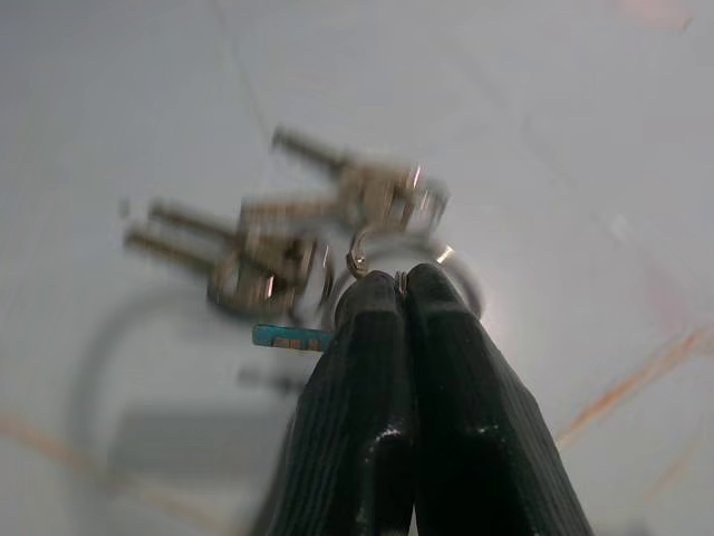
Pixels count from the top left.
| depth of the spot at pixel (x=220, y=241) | 0.14 m |
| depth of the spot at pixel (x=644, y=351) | 0.12 m |
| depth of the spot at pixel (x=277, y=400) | 0.11 m |
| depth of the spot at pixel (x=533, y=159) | 0.18 m |
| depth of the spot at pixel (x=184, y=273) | 0.13 m |
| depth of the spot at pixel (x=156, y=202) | 0.14 m |
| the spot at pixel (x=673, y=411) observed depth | 0.11 m |
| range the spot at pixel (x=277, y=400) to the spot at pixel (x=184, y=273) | 0.05 m |
